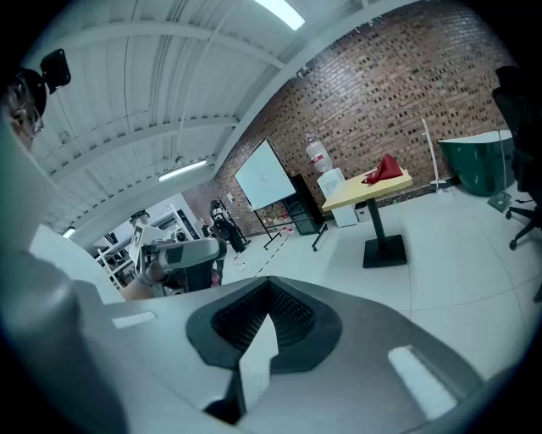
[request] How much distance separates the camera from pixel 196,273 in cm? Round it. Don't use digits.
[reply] sixteen centimetres
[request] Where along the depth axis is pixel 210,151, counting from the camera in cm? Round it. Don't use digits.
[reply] three hundred twenty-eight centimetres
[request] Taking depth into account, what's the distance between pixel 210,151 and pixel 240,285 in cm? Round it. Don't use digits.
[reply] four hundred seven centimetres
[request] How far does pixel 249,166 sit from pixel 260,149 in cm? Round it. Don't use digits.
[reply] forty-two centimetres
